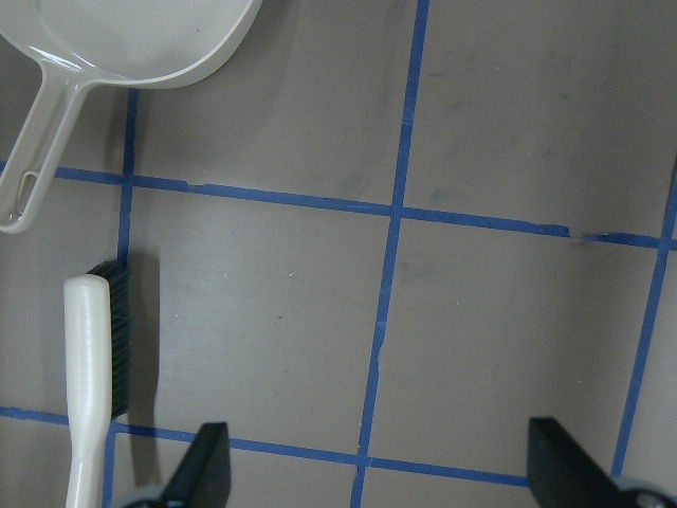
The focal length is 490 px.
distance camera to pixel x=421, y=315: 451 millimeters.
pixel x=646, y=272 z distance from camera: 437 millimeters.
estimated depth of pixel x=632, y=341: 446 millimeters.
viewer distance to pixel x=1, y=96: 441 millimeters.
